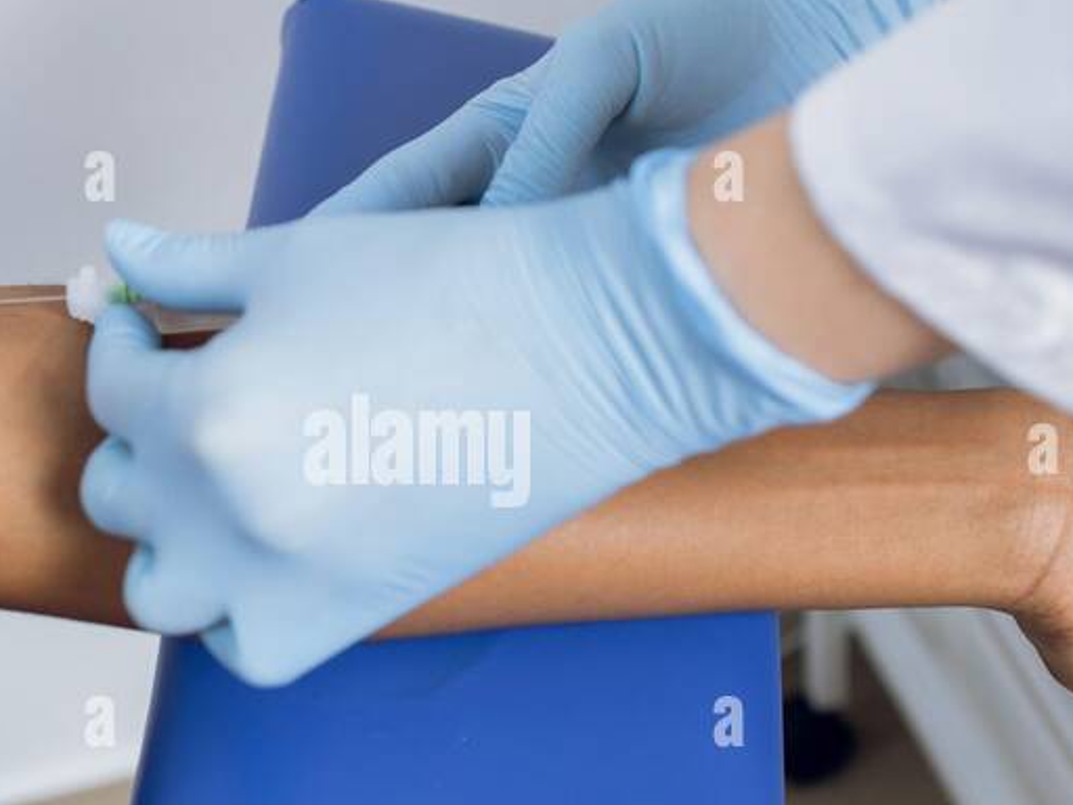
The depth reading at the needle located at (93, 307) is 64.7cm.
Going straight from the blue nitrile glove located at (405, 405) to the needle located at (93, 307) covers 10.5cm.
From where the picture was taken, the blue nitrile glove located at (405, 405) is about 57.7cm away.
